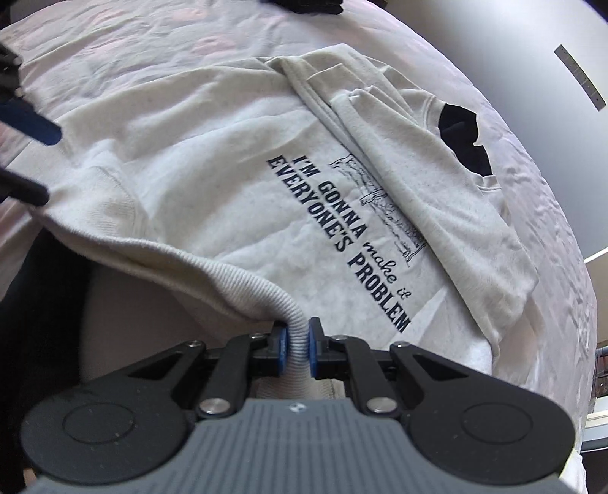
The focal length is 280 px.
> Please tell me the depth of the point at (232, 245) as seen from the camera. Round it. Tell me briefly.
Close to 0.23m.
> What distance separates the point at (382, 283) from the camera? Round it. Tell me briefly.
About 0.27m from the camera.
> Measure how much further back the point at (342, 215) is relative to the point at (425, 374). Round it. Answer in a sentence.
I'd say 0.21m.
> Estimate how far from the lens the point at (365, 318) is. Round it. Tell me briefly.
Estimated at 0.25m.
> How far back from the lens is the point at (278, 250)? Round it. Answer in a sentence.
It's roughly 0.24m from the lens.
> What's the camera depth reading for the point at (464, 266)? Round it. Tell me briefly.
Looks like 0.28m.
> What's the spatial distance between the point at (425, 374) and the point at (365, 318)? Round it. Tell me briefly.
About 0.18m, straight-line.
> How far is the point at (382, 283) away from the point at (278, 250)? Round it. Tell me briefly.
About 0.11m, straight-line.
